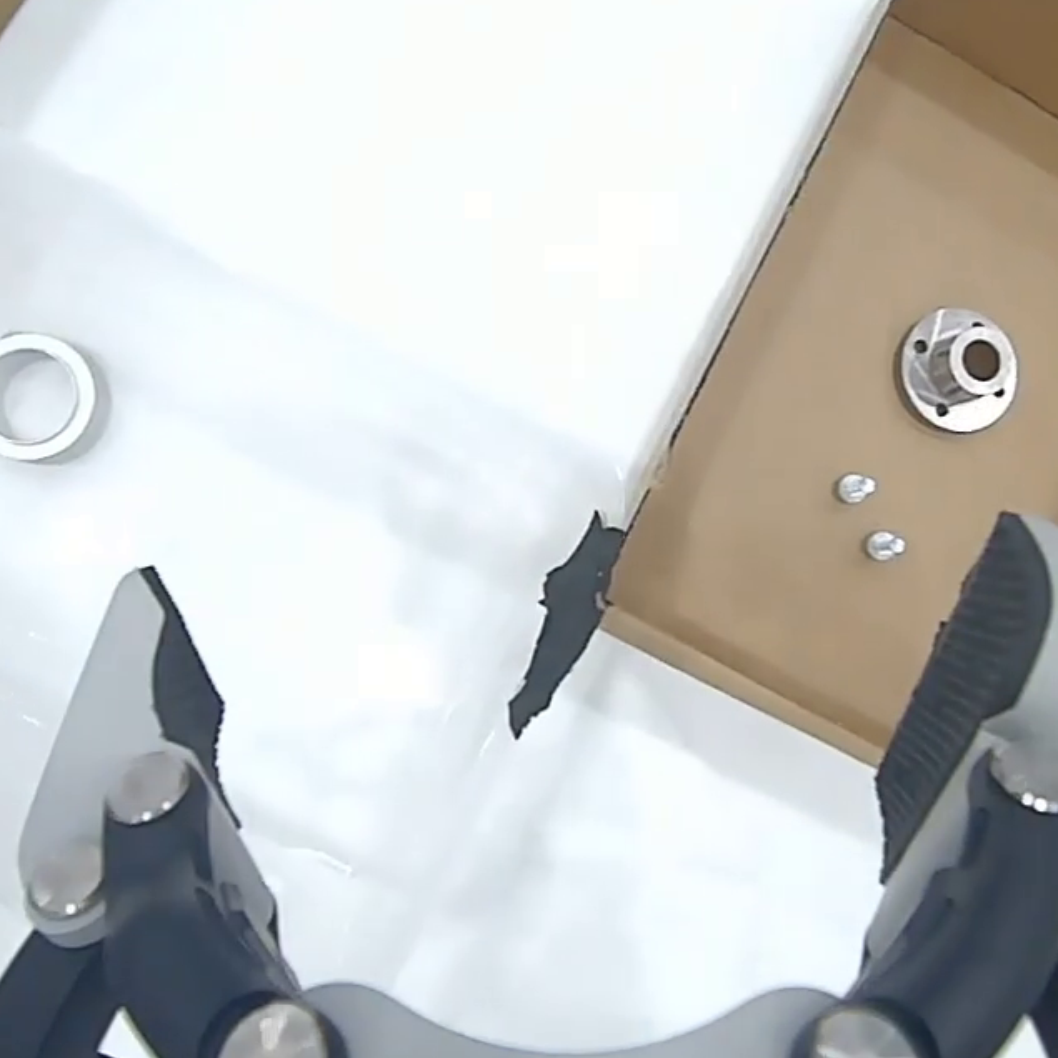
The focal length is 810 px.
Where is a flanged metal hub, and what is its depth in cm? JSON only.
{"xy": [958, 370], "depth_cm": 34.8}
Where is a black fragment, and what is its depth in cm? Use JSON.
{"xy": [558, 640], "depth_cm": 25.0}
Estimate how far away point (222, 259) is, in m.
0.334
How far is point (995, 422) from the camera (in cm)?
36.5
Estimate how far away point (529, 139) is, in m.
0.356
